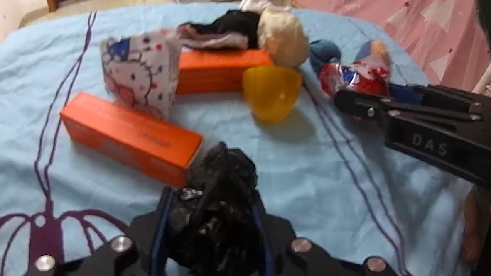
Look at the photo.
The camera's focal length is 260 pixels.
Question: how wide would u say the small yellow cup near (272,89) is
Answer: My estimate is 3.7 cm.

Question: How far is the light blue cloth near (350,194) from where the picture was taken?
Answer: It's roughly 14.5 cm from the lens.

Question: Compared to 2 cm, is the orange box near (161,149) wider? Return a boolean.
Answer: True

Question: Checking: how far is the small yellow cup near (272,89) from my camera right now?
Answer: Somewhere near 15.8 cm.

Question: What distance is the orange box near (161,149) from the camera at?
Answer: Looks like 13.1 cm.

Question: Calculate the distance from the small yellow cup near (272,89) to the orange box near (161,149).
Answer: About 7.9 cm.

